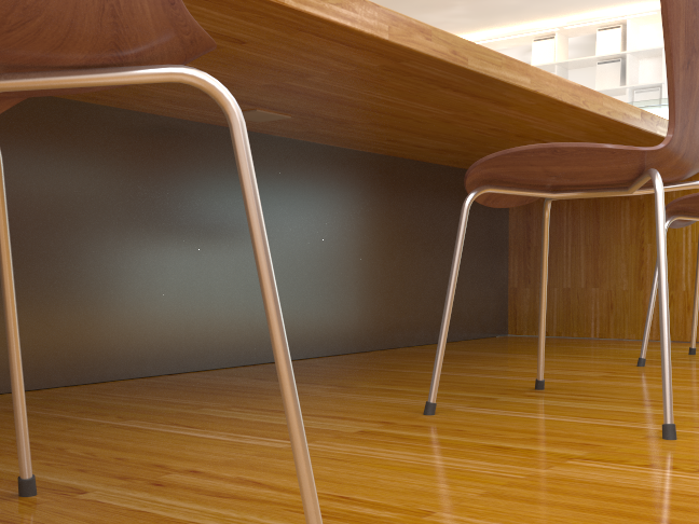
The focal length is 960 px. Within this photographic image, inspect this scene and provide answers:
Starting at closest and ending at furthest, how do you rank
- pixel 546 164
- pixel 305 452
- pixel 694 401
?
pixel 305 452 < pixel 546 164 < pixel 694 401

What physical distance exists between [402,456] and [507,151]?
1.70 ft

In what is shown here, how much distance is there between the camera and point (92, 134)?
189 cm

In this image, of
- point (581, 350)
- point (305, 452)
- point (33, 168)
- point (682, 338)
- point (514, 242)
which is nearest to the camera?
point (305, 452)

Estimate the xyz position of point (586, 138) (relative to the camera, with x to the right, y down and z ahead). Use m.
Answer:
(0.60, -0.31, 2.48)

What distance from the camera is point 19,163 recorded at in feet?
5.72

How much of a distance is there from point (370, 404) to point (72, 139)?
79 centimetres

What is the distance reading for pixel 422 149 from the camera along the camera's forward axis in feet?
8.70

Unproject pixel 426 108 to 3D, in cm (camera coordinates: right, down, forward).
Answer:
(16, -32, 201)

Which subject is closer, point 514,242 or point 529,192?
point 529,192

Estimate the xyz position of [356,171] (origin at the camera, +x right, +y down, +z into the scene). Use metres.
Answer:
(0.02, -0.25, 2.64)

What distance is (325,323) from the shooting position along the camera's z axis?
252 centimetres

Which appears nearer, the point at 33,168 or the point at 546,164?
the point at 546,164

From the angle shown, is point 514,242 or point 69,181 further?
point 514,242

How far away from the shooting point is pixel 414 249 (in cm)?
289

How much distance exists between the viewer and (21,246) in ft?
5.72

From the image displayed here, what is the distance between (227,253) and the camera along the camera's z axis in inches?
87.0

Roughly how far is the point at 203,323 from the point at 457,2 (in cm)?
759

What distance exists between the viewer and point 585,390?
1.79m

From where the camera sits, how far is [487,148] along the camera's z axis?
265 cm

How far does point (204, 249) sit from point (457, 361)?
2.29 feet

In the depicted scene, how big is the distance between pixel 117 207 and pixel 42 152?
21 centimetres

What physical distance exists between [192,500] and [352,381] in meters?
1.06
